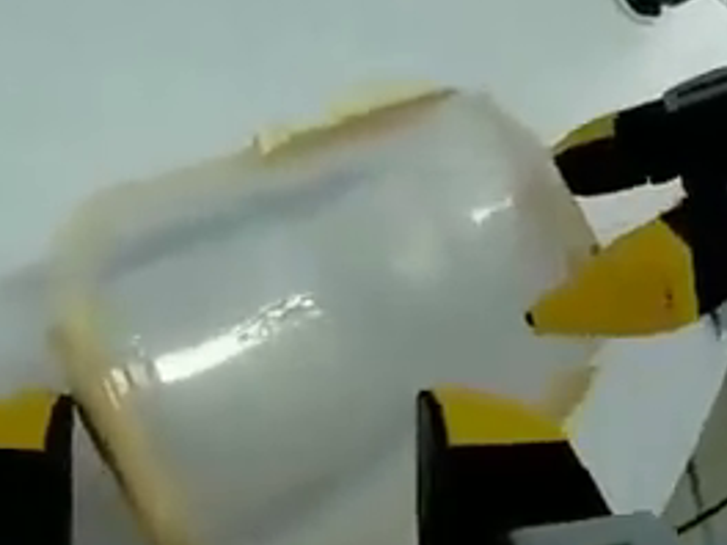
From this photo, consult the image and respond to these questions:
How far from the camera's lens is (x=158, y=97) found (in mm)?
207

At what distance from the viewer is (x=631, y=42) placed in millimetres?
542

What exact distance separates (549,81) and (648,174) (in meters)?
0.209

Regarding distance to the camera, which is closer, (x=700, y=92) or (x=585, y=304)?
(x=585, y=304)

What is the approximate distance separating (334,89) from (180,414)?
162mm

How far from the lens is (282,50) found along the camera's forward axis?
0.251 meters

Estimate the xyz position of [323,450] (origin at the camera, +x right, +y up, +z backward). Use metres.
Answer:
(-0.012, -0.065, -0.207)

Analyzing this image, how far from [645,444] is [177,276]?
302mm

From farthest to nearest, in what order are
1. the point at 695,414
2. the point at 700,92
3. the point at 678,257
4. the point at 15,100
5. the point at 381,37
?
the point at 695,414, the point at 381,37, the point at 700,92, the point at 15,100, the point at 678,257

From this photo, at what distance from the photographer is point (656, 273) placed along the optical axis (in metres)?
0.151

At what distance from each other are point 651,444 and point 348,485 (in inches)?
9.08

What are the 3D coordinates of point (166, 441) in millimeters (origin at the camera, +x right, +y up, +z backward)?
(-59, -56, -174)

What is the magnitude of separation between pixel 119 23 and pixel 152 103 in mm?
40

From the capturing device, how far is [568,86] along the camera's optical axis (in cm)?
40.7

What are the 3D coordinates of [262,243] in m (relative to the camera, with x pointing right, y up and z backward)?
(-0.037, 0.011, -0.215)

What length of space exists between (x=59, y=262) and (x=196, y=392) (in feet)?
0.201

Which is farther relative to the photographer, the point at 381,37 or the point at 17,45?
the point at 381,37

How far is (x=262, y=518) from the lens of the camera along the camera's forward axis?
0.186 m

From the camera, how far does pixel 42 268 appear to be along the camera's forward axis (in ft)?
0.543

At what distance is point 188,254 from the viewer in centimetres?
19.6

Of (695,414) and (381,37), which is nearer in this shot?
(381,37)

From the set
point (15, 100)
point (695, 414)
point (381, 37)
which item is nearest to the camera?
point (15, 100)

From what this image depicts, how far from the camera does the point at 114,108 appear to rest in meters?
0.194
